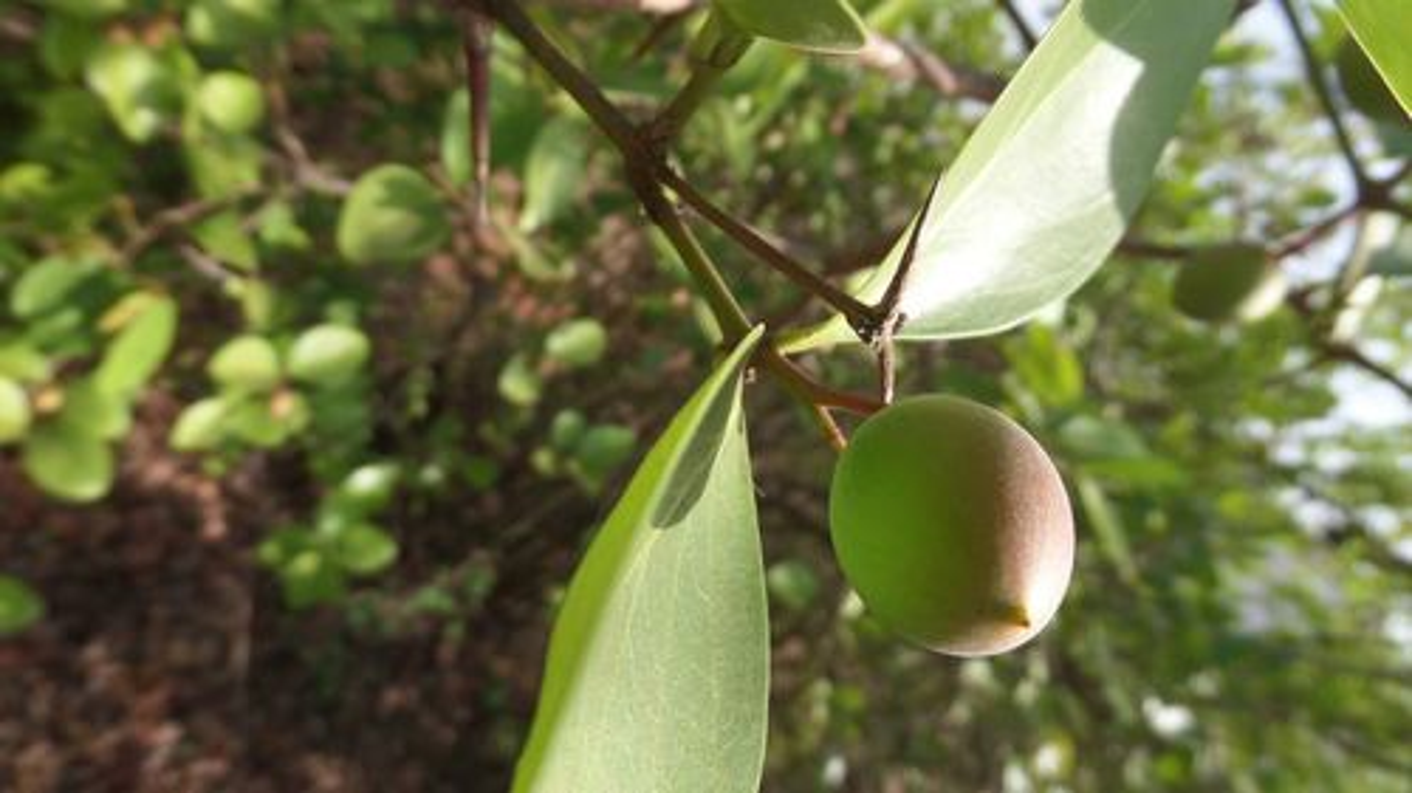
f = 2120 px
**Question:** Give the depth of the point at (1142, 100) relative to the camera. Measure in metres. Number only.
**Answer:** 0.228

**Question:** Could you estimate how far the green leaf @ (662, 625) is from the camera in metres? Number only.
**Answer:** 0.203

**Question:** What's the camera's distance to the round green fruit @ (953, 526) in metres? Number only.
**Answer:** 0.207

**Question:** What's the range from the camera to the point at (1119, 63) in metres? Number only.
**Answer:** 0.225

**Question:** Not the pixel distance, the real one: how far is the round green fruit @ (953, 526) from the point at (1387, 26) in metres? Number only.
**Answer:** 0.067

